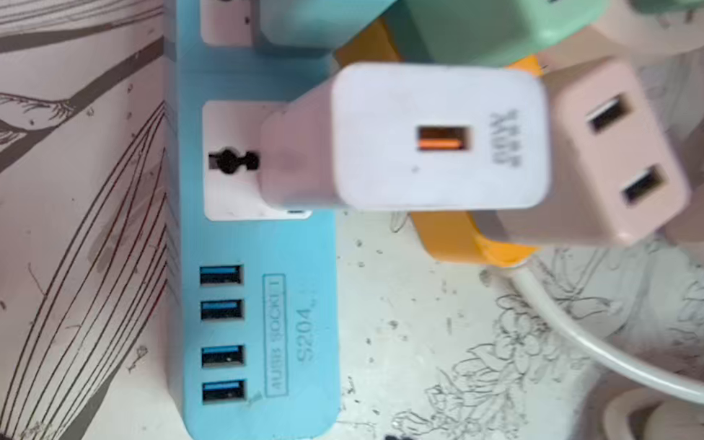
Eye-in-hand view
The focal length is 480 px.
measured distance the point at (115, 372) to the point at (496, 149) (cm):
13
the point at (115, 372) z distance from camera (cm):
15
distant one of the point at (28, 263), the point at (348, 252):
point at (348, 252)
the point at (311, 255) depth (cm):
15
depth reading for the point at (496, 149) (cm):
12
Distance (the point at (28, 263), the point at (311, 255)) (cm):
9
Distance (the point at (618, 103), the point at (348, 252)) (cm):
9
